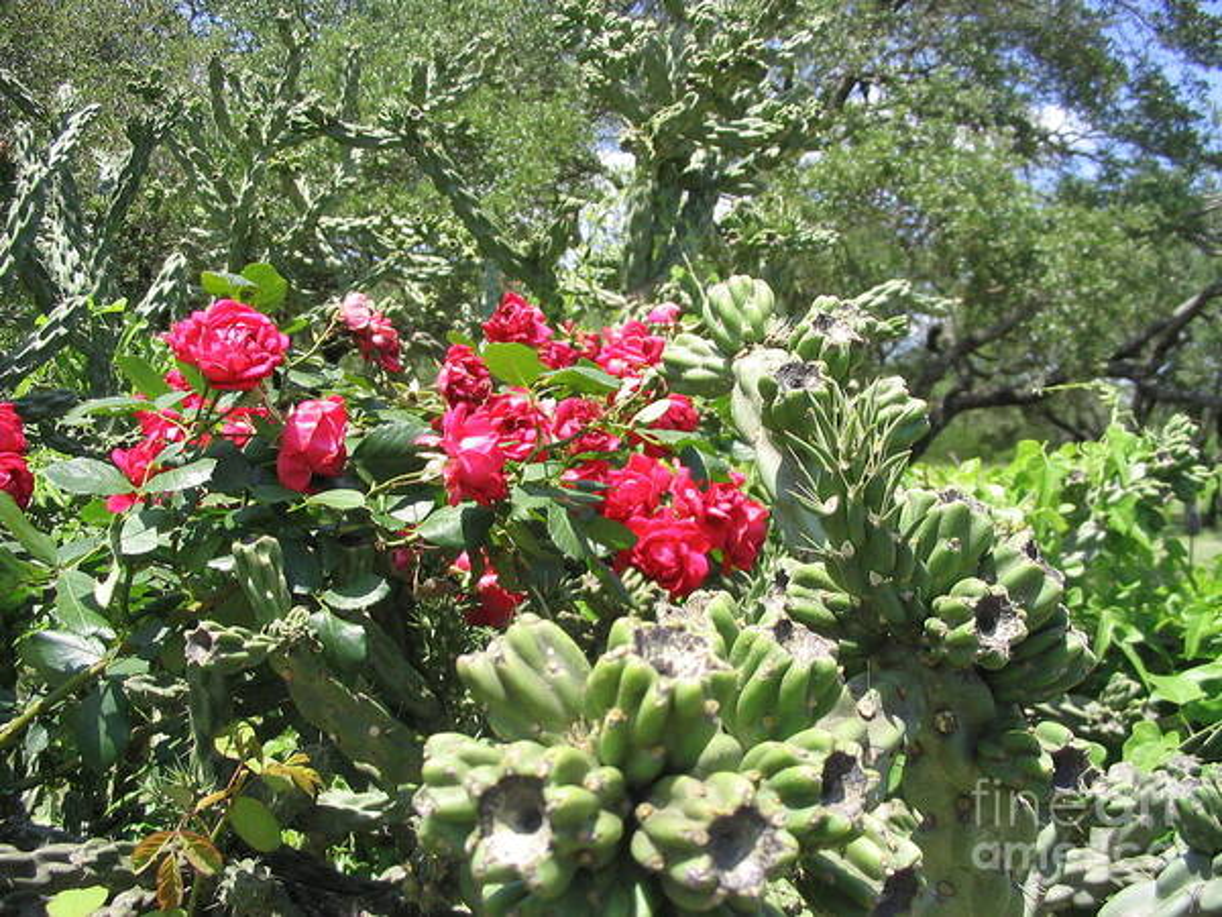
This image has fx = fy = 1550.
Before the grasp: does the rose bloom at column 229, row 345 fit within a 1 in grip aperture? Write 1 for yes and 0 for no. 0
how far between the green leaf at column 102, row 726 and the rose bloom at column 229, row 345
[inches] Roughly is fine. 7 in
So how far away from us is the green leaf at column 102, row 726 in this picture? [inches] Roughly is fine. 28 in
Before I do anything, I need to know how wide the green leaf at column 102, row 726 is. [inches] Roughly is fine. 1 in
